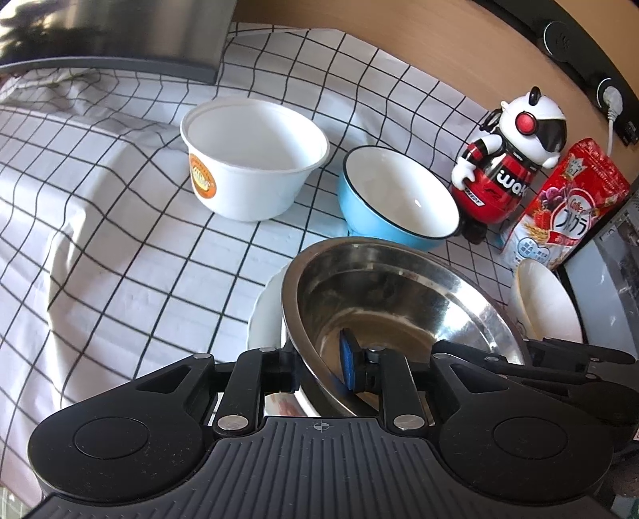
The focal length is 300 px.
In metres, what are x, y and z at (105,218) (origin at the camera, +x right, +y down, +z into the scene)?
(-0.197, -0.040, 0.220)

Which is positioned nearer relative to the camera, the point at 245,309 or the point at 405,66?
the point at 245,309

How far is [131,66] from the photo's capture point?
25.5 cm

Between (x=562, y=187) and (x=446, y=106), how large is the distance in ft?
0.668

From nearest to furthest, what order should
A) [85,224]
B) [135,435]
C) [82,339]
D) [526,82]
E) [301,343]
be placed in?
1. [135,435]
2. [301,343]
3. [82,339]
4. [85,224]
5. [526,82]

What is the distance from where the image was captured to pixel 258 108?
302mm

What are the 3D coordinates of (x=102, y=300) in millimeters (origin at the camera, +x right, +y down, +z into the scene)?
(-180, 32, 197)

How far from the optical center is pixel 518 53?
26.9cm

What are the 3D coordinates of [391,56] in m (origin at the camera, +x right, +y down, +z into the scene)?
(0.093, -0.273, 0.321)

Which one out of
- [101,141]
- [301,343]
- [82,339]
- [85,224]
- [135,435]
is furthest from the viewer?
[101,141]

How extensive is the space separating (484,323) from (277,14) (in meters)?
0.431

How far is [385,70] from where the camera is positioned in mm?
343

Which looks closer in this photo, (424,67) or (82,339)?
(82,339)

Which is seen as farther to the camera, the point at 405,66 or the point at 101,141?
the point at 405,66

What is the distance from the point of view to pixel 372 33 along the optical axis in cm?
30.8

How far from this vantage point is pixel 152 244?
9.62 inches

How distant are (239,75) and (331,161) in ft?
0.585

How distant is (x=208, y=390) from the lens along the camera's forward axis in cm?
8.1

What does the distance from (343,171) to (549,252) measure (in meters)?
0.338

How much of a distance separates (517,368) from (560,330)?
0.968 feet

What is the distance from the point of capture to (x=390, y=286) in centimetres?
21.3

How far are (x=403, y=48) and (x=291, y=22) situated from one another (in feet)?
0.505

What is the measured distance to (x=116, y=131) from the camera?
24.5cm
